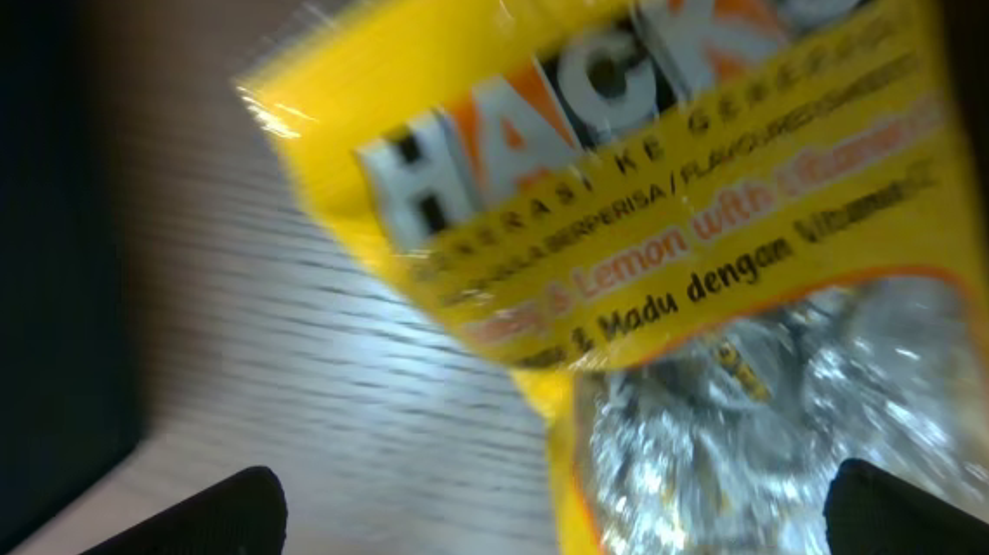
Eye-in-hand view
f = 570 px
Prompt: To line the tool tip up with the yellow packet, do you move up or down in the image?
Response: up

Prompt: Is the yellow packet left or right of the gripper, and by how much in centimeters?
Response: right 1.6

Prompt: Given the gripper's current pointing direction, how far ahead of the fingertips is the yellow packet in centimeters?
Response: 2.0

